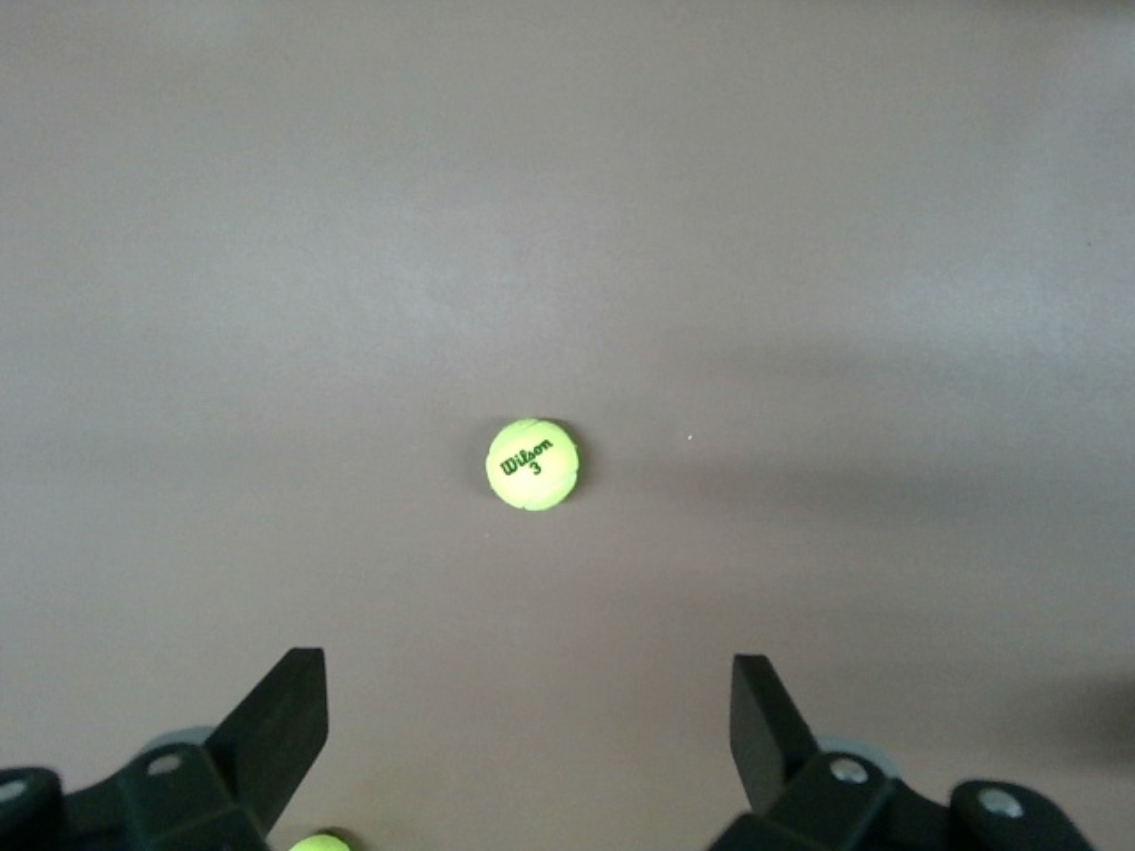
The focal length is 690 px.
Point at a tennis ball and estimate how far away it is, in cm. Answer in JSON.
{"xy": [534, 460], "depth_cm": 49.3}
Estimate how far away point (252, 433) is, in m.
0.570
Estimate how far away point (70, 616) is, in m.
0.608
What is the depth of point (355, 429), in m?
0.562
